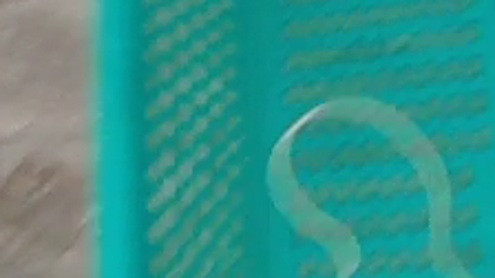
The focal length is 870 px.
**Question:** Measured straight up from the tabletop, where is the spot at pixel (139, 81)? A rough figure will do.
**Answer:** Relative to the tabletop, the height of the spot at pixel (139, 81) is 0.10 meters.

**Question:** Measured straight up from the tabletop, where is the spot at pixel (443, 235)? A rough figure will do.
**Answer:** The spot at pixel (443, 235) is 0.00 meters above the tabletop.

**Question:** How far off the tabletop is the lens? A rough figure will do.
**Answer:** The lens's height over the tabletop is 0.34 meters.

